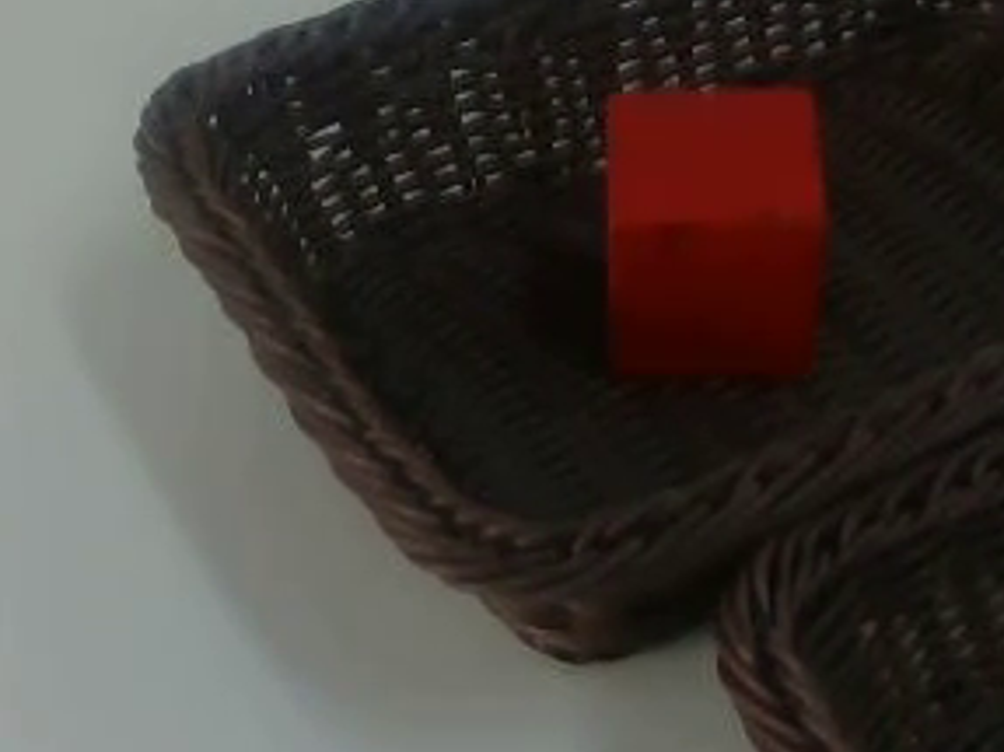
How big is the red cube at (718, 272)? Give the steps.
Physical size ≈ 6.6 cm
Edges: (718, 92), (718, 376)
Apparent size = 376 - 92 = 284 px
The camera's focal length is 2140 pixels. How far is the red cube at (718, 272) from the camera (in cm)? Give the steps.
Depth = focal length × physical size / apparent size = 2140 × 6.6 / 284 = 49.7 cm
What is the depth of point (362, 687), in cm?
48.3
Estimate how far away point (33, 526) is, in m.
0.52
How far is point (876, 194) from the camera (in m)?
0.57
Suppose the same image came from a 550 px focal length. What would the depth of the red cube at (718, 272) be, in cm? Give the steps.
Depth = focal length × physical size / apparent size = 550 × 6.6 / 284 = 12.8 cm
